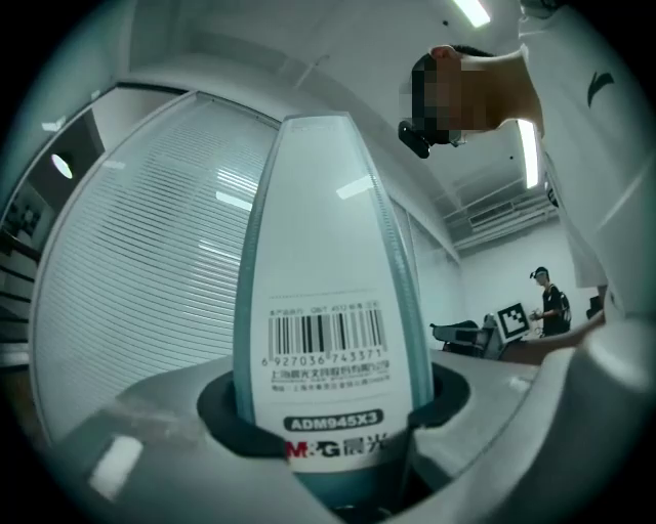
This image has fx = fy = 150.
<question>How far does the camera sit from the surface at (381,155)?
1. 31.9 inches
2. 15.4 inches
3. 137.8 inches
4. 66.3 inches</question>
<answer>4.</answer>
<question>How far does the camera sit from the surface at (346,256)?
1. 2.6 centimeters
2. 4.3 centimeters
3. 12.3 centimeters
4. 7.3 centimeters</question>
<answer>4.</answer>
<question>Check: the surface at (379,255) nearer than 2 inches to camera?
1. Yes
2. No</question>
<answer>2.</answer>
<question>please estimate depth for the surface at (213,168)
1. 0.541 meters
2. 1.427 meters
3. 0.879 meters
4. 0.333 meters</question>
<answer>1.</answer>
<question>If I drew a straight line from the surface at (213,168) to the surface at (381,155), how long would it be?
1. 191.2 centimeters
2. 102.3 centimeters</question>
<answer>1.</answer>
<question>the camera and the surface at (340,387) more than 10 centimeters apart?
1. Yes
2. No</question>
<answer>2.</answer>
